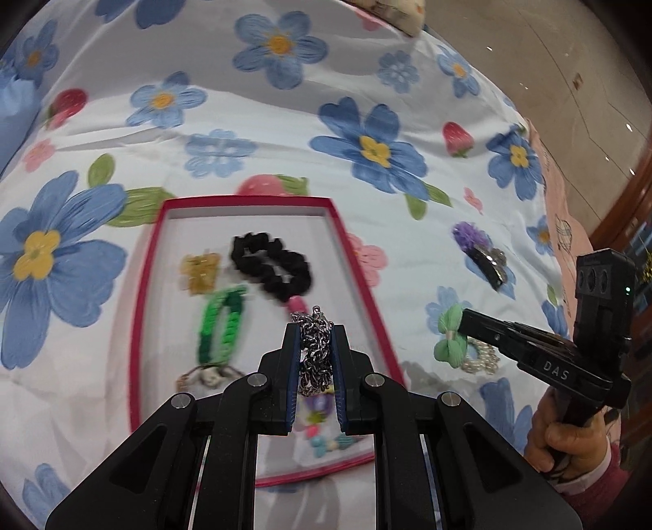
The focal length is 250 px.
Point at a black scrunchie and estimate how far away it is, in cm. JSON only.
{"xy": [271, 265], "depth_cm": 24.4}
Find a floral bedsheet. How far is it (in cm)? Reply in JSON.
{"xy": [253, 110], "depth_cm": 38.4}
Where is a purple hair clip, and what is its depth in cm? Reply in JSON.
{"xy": [470, 236], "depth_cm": 39.9}
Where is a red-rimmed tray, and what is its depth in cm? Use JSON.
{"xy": [346, 285], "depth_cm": 27.1}
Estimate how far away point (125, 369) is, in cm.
15.6
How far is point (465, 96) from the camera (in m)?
0.47
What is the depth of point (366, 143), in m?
0.47
